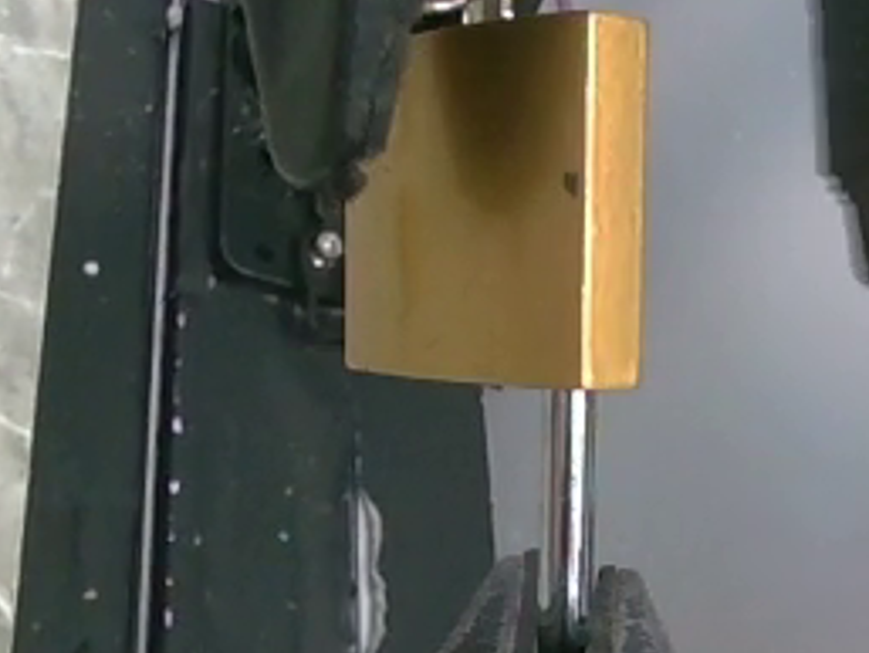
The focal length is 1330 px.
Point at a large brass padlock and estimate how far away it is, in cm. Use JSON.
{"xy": [498, 211], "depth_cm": 11.3}
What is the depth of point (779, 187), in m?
0.669
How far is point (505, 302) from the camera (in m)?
0.113
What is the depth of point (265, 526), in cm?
41.2
